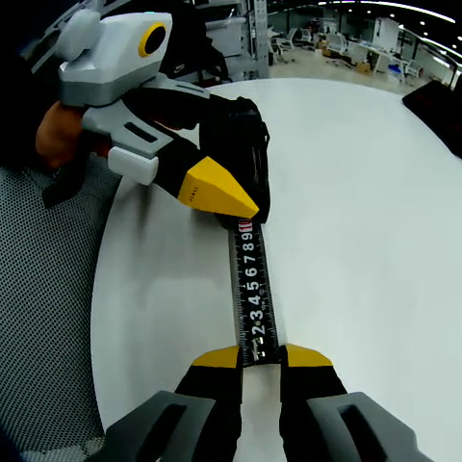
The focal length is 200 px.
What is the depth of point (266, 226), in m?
0.169
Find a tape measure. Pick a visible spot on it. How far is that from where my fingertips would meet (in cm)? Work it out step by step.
Where the fingertips would meet: pixel (267, 337), depth ≈ 12.5 cm
Tape measure: pixel (258, 342), depth ≈ 10.6 cm
Forward = object depth − fingertip depth = 10.6 − 12.5 = -1.9 cm
Right of the fingertips ≈ -0.6 cm
Down from the fingertips ≈ -0.7 cm
Total distance = √(forward² + right² + down²) = √((-1.9)² + (-0.6)² + (-0.7)²) = 2.1 cm
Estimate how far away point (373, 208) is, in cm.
17.4
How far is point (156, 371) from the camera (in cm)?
11.7
